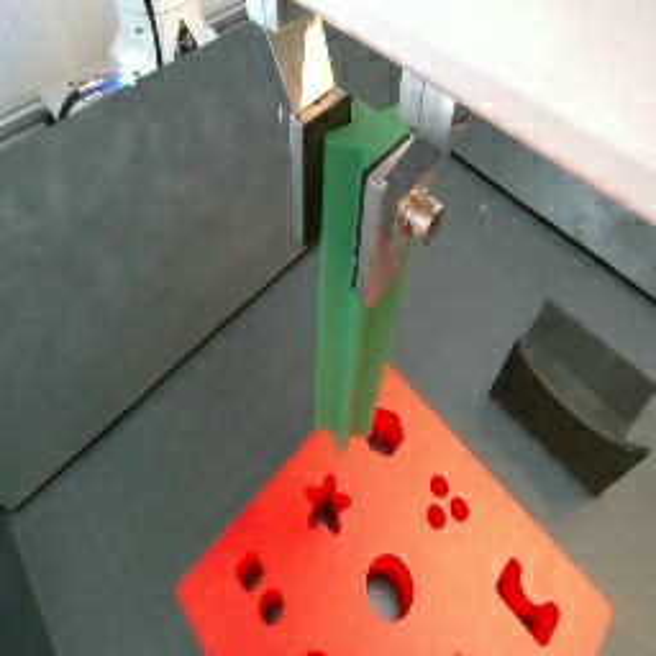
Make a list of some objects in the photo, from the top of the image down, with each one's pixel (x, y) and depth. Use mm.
black curved block: [562, 383], 427 mm
red board with holes: [401, 541], 311 mm

